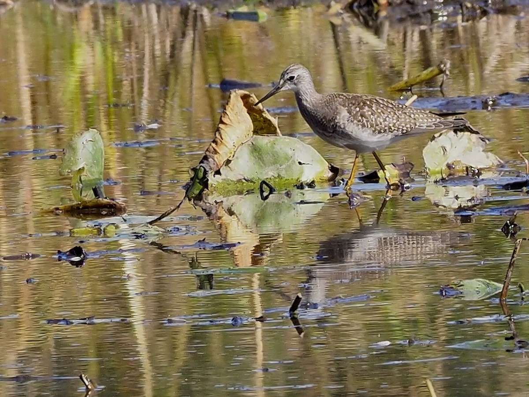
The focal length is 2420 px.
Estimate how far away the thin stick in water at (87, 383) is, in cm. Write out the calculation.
Edges: (81, 373), (91, 390)
True size ≈ 6.0 cm
Size in the image = √((91 - 81)² + (390 - 373)²) = 20 px
Depth = focal length · true size / size in the image = 2420 · 6.0 / 20 = 726.0 cm
